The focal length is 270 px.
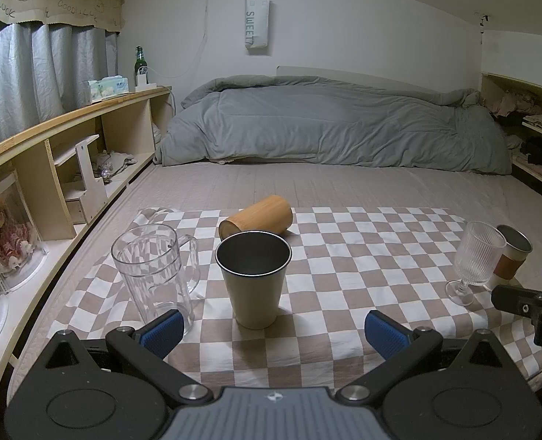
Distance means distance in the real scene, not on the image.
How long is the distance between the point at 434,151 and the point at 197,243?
3.964 ft

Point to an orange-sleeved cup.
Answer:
[512, 253]

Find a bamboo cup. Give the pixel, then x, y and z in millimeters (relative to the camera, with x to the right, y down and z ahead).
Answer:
(257, 217), at (-22, -5, 449)

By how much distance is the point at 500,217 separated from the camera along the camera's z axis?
0.766 metres

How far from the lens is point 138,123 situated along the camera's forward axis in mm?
1058

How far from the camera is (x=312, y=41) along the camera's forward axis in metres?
1.231

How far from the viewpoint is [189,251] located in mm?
464

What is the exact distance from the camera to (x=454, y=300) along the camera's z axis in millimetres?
355

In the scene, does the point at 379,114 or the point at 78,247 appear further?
the point at 379,114

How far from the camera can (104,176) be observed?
0.786 metres

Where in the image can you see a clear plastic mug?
(154, 270)

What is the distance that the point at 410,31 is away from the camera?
118.0 centimetres

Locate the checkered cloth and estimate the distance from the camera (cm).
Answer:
(348,259), 45.3 cm

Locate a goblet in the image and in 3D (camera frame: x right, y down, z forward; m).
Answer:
(475, 261), at (0.297, 0.052, 0.314)

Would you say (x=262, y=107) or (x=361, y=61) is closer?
(x=262, y=107)

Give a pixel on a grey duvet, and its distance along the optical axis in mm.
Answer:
[330,123], 1122 mm

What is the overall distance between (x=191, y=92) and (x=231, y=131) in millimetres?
413

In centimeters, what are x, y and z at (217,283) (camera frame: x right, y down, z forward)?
(-8.1, 9.4, 39.9)

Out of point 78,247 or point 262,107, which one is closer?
point 78,247

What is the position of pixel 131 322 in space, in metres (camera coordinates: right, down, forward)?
(-0.194, 0.137, 0.326)

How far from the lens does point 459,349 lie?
0.073m

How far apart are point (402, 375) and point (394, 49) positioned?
5.632 feet

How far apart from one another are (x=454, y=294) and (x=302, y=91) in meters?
1.140
